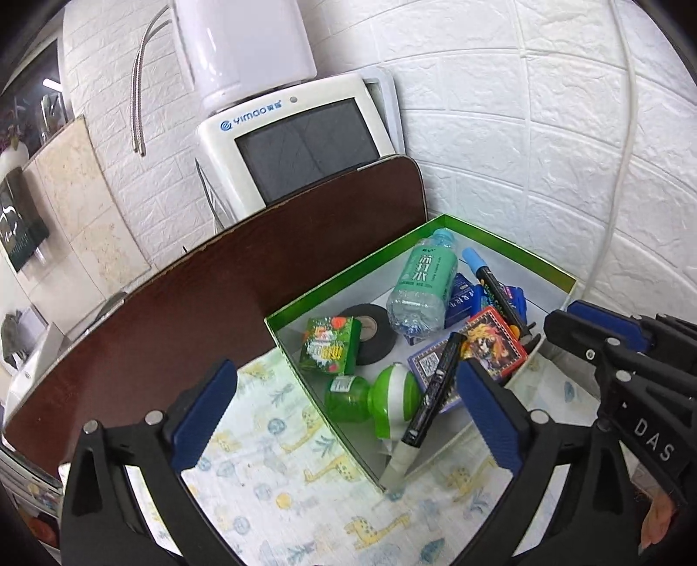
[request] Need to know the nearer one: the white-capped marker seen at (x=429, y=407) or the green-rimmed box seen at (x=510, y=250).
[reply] white-capped marker
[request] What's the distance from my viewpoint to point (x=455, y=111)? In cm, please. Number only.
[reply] 23.9
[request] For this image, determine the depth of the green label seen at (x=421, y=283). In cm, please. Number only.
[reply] 25.3
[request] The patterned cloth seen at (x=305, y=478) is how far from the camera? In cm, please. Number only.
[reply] 19.7
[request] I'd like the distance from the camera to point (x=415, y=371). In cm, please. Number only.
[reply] 21.0
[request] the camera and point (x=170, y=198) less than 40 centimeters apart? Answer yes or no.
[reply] no
